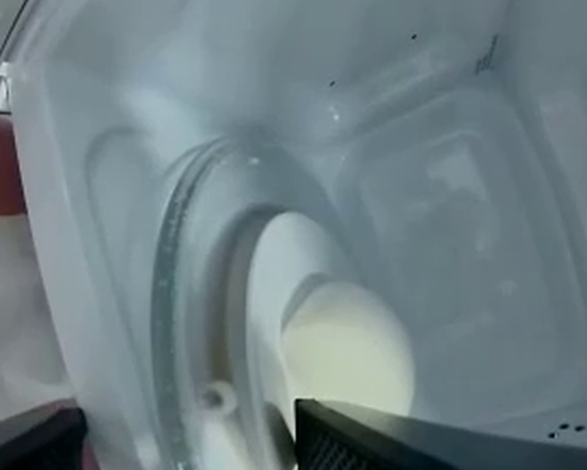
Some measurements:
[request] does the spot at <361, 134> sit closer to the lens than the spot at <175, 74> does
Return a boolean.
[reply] False
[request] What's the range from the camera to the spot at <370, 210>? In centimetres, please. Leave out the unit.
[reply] 29
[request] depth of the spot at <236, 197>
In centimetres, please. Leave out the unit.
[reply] 15
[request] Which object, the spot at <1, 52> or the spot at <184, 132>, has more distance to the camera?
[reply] spot at <184, 132>
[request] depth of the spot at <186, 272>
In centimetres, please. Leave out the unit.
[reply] 10
